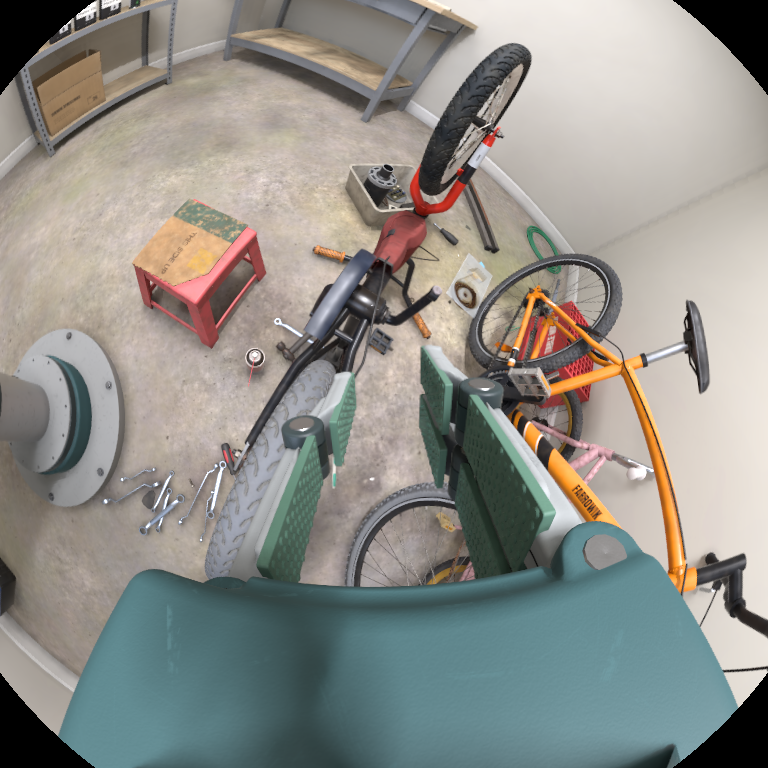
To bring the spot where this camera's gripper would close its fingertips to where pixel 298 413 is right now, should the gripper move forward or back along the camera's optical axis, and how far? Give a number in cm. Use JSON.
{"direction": "forward", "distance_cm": 15.2}

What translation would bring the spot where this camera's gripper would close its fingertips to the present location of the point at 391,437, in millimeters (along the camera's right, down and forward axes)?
(23, 169, 794)

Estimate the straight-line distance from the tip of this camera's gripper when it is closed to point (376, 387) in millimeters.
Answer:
803

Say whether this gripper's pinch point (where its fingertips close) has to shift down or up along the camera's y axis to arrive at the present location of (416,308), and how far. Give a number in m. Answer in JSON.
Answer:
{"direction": "up", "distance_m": 0.134}

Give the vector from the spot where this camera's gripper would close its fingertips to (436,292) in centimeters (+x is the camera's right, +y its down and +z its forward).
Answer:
(7.4, -14.6, 23.0)

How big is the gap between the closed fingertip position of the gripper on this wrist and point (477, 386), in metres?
0.070

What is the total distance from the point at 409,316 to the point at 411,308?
0.063 ft

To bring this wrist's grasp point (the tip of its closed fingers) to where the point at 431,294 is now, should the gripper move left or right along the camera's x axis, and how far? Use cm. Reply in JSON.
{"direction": "right", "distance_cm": 6.7}

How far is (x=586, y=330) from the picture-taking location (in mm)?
668

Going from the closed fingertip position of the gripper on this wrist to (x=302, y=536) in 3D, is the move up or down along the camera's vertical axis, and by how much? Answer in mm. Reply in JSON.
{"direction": "down", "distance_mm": 40}

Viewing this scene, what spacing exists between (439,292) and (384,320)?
13.3 cm

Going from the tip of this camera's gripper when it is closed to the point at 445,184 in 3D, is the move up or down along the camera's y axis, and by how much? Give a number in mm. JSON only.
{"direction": "up", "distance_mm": 510}

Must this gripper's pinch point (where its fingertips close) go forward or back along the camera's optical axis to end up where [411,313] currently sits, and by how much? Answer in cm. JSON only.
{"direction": "forward", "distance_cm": 29.3}

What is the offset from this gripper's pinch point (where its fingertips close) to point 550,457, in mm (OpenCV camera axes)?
(386, 159, 409)

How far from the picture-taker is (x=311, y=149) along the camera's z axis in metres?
1.043

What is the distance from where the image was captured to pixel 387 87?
3.252 ft

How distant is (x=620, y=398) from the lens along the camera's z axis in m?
0.946

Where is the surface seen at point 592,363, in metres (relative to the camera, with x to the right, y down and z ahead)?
(1.022, -0.101, 1.164)

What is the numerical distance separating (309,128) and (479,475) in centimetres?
173.0

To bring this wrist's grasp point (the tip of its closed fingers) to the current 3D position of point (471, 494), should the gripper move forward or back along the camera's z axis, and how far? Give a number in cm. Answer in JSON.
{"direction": "back", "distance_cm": 6.9}
